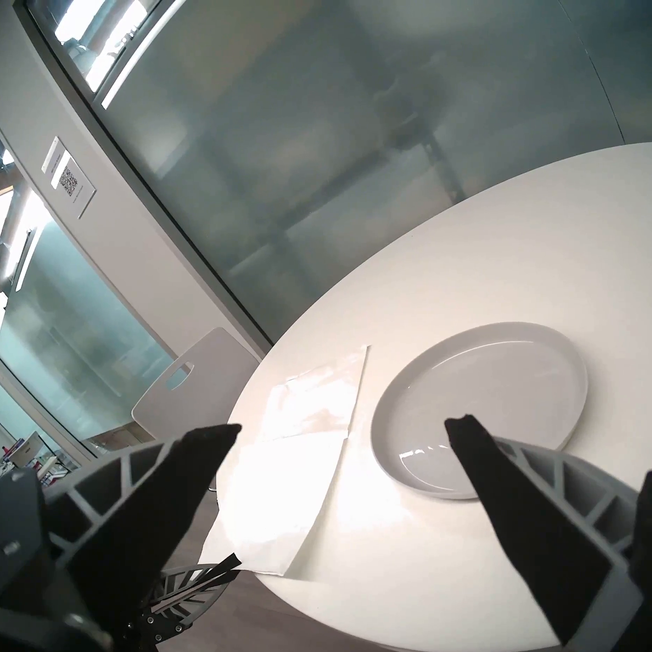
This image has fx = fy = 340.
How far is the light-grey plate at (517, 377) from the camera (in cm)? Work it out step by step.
Physical size ≈ 18.1 cm
Edge pixels: (380, 464), (576, 351)
Apparent size = √((576 − 380)² + (464 − 351)²) = 226 px
Depth = focal length × physical size / apparent size = 340 × 18.1 / 226 = 27.2 cm
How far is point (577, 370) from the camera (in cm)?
23.6
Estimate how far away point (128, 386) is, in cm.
223.7
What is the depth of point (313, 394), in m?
0.475
